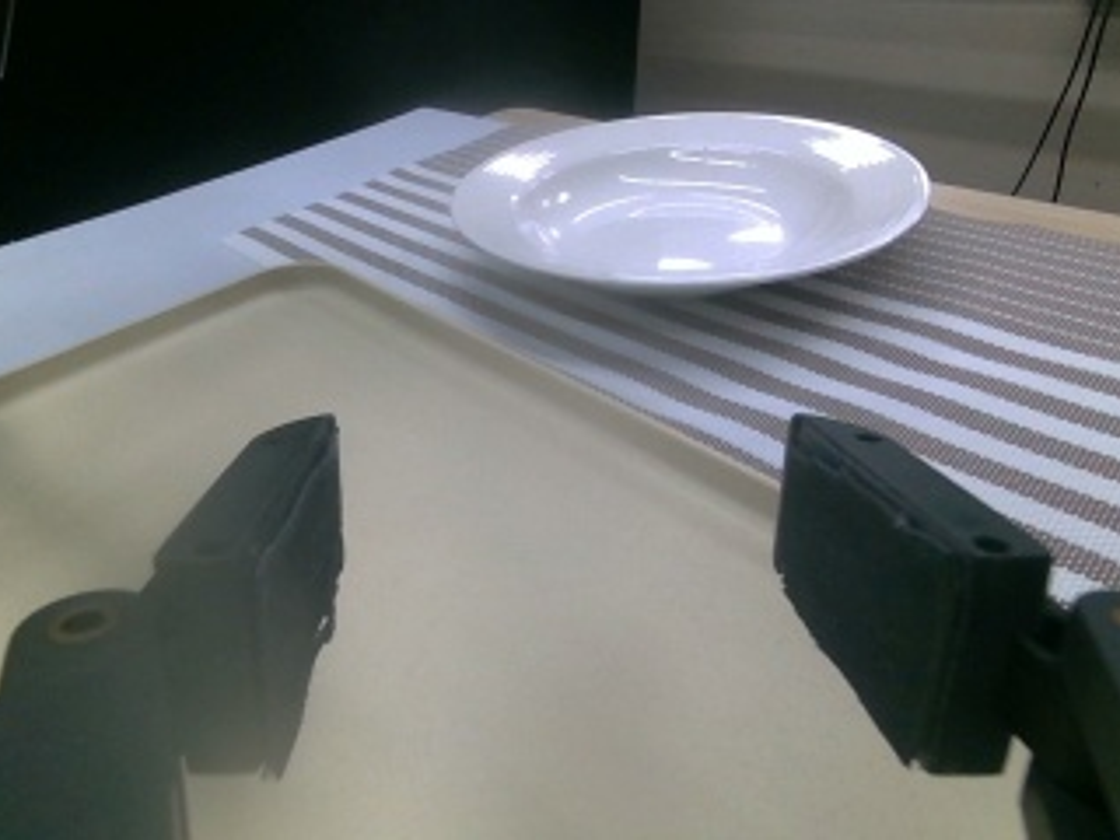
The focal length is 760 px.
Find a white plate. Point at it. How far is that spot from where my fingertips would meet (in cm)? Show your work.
Where the fingertips would meet: at (552, 463), depth ~ 11.2 cm
White plate: at (680, 201), depth ~ 39.7 cm
Forward = object depth - fingertip depth = 39.7 - 11.2 = 28.5 cm
Right of the fingertips ~ 9.0 cm
Down from the fingertips ~ -12.0 cm
Straight-line distance = sqrt(forward**2 + right**2 + down**2) = sqrt(28.5**2 + 9.0**2 + (-12.0)**2) = 32.2 cm
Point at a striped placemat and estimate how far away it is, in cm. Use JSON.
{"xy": [1016, 344], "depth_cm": 28.2}
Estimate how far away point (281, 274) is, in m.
0.37
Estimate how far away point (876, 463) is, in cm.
8.4
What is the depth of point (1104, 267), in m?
0.32
